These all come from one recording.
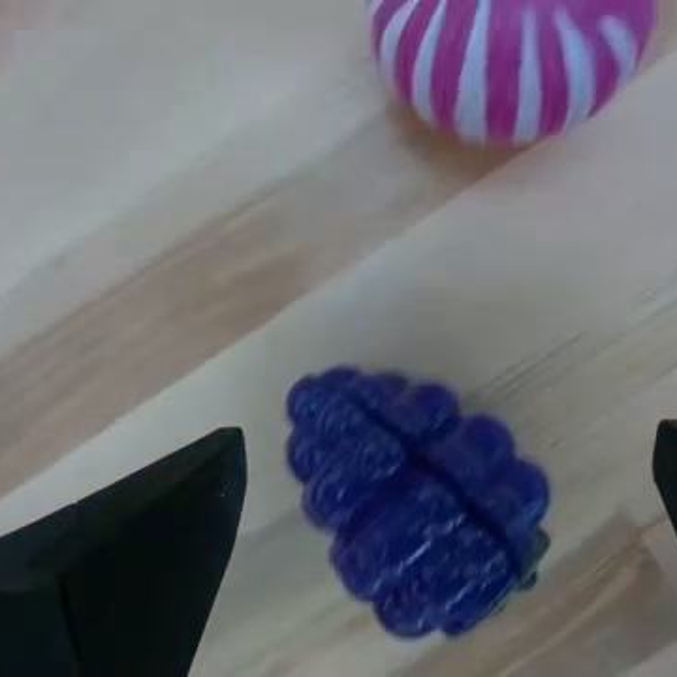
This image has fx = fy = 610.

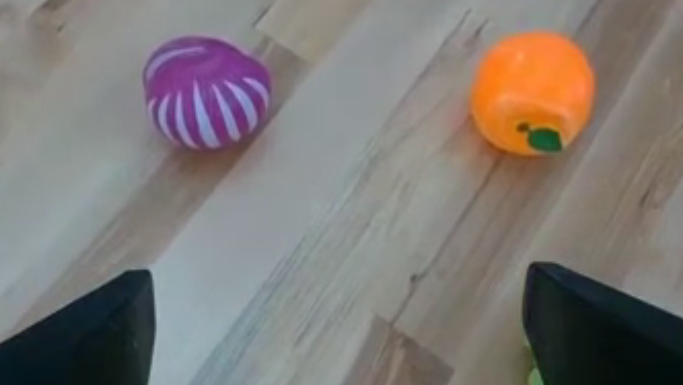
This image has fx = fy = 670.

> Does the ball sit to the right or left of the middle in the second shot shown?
left
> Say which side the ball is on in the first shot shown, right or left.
right
